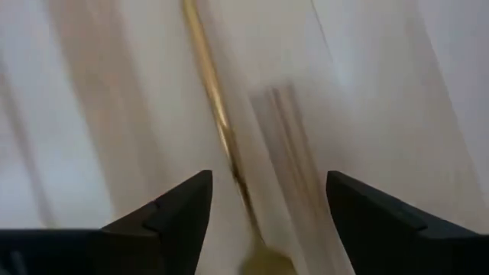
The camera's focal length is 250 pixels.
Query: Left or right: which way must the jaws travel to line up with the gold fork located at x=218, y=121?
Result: left
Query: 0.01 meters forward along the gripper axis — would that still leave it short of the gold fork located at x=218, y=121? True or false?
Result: true
